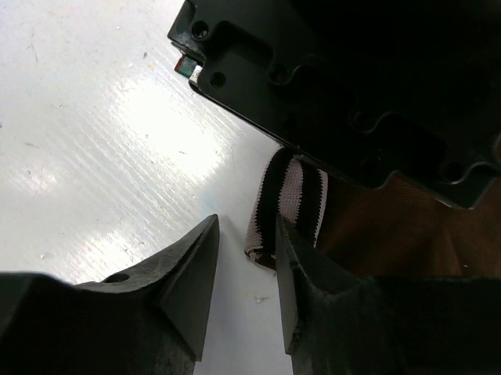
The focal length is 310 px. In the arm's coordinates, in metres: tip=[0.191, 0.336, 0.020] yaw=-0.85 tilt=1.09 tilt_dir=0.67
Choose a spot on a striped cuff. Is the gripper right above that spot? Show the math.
Striped cuff: pixel (293, 199)
Spot straight below the gripper: (244, 225)
Error right in the picture ≈ 0.023 m
Error up in the picture ≈ 0.012 m
Picture right, in the arm's axes = (cos(yaw), sin(yaw)) = (cos(-0.85), sin(-0.85)) = (0.660, -0.751)
Picture up, in the arm's axes = (-sin(yaw), cos(yaw)) = (0.751, 0.660)
Move = error right * picture right + error up * picture up = 0.023 * (0.660, -0.751) + 0.012 * (0.751, 0.660) = (0.024, -0.009) m
Target = tip + move = (0.191, 0.336) + (0.024, -0.009) = (0.215, 0.327) m
Length of the move = sqrt(0.024^2 + (-0.009)^2) = 0.026 m
Lined up (within 0.02 m)? 0.026 >= 0.02, so no
